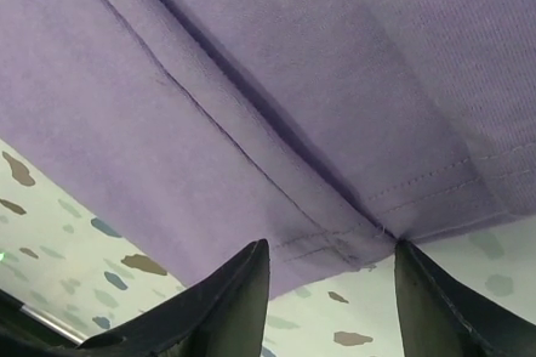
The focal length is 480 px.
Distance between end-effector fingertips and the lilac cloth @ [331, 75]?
5.7 cm

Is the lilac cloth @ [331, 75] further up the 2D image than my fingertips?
yes

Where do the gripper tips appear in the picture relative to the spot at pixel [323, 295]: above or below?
above

